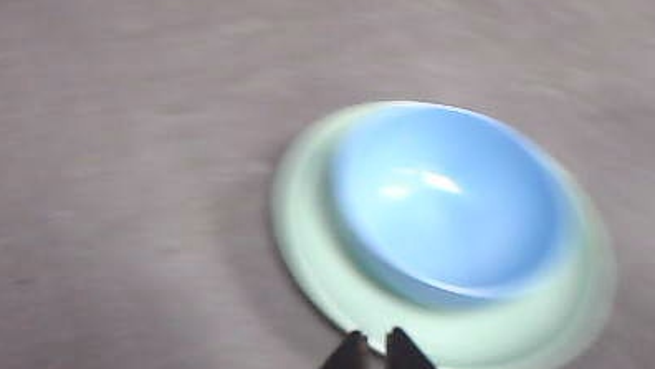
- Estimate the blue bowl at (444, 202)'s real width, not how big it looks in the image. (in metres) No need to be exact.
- 0.14 metres
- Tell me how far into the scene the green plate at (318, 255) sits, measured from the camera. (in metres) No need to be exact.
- 0.44 metres
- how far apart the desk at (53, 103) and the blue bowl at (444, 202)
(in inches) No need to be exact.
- 10 inches
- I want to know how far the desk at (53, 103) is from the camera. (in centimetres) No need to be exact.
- 48 centimetres
